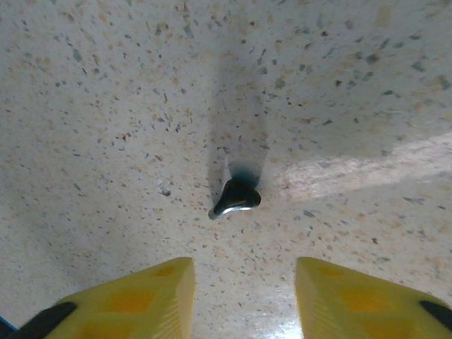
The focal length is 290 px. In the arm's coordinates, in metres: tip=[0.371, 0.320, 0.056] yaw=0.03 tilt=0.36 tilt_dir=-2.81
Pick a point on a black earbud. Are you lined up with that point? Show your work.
Black earbud: pixel (235, 196)
Spot straight below the gripper: (276, 193)
Offset right in the image: about -0.015 m
Offset up in the image: about 0.000 m
Image right, in the arm's axes = (cos(yaw), sin(yaw)) = (cos(0.03), sin(0.03)) = (1.000, 0.030)
Image up, in the arm's axes = (-sin(yaw), cos(yaw)) = (-0.030, 1.000)
Move = offset right * image right + offset up * image up = -0.015 * (1.000, 0.030) + 0.000 * (-0.030, 1.000) = (-0.015, 0.000) m
Goal = tip + move = (0.371, 0.320) + (-0.015, 0.000) = (0.356, 0.320) m
Distance to move = sqrt((-0.015)^2 + 0.000^2) = 0.015 m
Lined up (within 0.02 m)? 0.015 < 0.02, so yes
